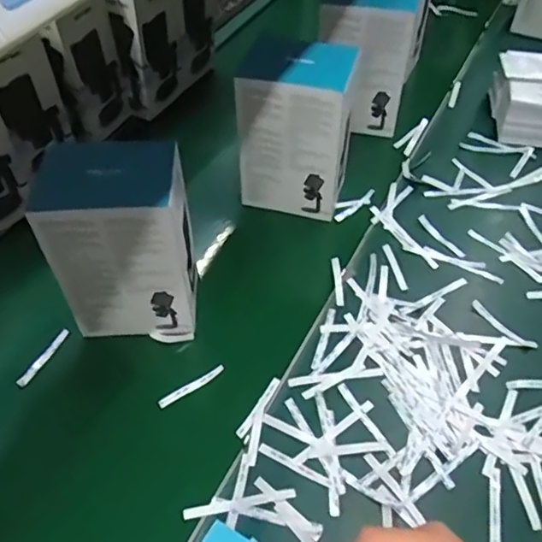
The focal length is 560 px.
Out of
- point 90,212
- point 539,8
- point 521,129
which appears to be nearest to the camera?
point 90,212

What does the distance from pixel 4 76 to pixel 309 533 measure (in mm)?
722

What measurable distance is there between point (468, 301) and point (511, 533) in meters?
0.295

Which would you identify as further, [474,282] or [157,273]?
[474,282]

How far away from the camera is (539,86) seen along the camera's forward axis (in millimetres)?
961

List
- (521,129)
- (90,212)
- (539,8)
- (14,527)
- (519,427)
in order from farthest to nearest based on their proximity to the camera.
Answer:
(539,8)
(521,129)
(14,527)
(519,427)
(90,212)

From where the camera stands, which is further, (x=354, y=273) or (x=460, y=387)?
(x=354, y=273)

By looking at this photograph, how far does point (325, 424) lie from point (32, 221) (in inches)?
15.47

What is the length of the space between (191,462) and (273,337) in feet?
0.694

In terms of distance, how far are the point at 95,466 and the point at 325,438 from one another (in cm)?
34.6

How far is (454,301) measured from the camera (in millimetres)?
760

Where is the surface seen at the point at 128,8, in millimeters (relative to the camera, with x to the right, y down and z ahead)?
(-225, -416, 880)

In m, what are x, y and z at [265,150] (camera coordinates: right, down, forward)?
(-0.008, -0.177, 0.814)

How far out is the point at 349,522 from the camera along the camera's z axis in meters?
0.576

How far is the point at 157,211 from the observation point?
0.575 metres

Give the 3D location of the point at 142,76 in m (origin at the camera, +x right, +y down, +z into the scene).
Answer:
(-0.227, -0.344, 0.983)

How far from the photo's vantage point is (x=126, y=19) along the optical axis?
900 millimetres

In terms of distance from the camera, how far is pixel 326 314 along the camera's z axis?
745 millimetres

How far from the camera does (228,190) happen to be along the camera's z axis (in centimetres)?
89.6

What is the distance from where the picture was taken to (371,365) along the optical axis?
70.0cm

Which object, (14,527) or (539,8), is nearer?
(14,527)

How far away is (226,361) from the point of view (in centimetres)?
79.8

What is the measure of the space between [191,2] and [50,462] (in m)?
0.815
